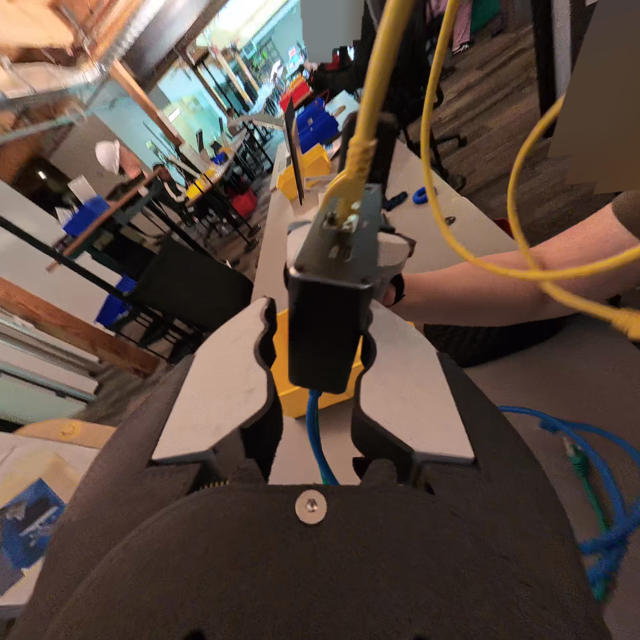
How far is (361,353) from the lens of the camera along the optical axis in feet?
0.354

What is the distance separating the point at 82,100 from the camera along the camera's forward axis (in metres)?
4.918

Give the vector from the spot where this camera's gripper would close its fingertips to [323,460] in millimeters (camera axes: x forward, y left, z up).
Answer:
(9, -2, -89)

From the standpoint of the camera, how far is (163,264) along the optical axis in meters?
1.042

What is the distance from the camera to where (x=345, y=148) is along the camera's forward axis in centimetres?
21.9

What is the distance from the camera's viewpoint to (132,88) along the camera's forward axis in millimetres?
4808

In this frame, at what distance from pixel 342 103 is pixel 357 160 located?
2.623 meters

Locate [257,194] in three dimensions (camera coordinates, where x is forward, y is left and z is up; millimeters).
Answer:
(4981, 1153, 2328)

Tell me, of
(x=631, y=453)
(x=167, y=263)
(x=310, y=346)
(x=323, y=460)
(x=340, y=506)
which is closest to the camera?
(x=340, y=506)

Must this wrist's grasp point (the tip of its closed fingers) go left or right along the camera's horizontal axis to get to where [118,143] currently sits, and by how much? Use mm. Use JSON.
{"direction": "left", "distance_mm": 2094}

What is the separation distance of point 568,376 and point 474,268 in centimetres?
18.1

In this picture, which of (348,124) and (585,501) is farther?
(585,501)

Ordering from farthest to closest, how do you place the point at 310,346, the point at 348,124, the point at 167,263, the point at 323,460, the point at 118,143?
the point at 118,143 → the point at 167,263 → the point at 348,124 → the point at 323,460 → the point at 310,346

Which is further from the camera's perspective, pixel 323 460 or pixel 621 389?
pixel 621 389

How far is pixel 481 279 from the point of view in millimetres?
323

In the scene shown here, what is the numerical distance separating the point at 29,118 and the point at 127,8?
9.037ft

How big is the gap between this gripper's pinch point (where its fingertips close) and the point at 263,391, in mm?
74

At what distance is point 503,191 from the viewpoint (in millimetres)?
1604

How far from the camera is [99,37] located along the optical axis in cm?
411.1

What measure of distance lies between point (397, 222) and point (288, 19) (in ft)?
21.588

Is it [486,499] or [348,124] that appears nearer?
[486,499]

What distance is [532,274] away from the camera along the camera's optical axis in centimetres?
22.7

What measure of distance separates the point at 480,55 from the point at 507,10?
35.8cm

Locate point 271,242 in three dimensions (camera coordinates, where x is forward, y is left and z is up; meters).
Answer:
(1.288, 0.231, 0.373)

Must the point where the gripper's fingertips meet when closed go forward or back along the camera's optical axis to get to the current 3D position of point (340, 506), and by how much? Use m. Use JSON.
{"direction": "back", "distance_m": 0.094}

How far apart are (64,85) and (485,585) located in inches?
247.95

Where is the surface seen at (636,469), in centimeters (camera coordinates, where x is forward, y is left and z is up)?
(26.4, -31.0, -14.7)
